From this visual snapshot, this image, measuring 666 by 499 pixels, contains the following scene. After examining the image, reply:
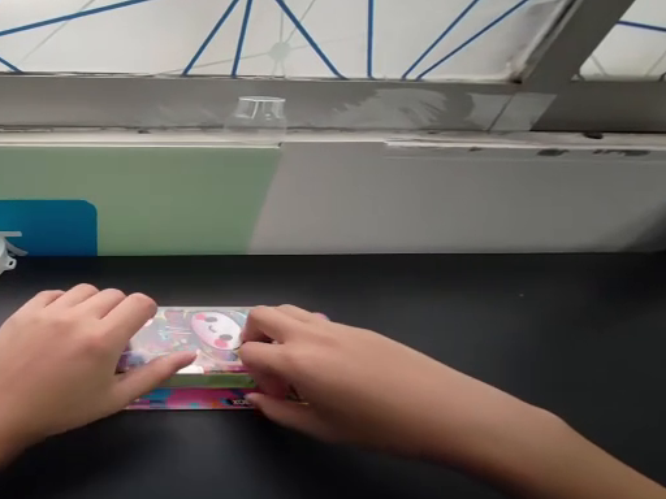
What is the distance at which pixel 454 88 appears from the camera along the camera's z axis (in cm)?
56.4

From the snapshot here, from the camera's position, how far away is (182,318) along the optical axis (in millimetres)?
324

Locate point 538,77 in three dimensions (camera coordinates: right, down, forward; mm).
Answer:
(193, -243, 590)

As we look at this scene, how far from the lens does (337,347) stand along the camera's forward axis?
26.0cm

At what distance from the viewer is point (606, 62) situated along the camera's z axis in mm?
696

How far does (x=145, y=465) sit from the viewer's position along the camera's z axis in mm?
264

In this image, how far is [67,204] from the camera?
37.4cm

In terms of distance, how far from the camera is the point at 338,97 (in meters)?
0.503

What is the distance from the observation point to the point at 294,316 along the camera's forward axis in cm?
29.1

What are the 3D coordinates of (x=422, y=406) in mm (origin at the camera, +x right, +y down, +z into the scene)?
(36, 96, 237)

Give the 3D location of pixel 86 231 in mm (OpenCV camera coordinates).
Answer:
(-252, -27, 404)

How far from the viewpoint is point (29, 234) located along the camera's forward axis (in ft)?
1.231
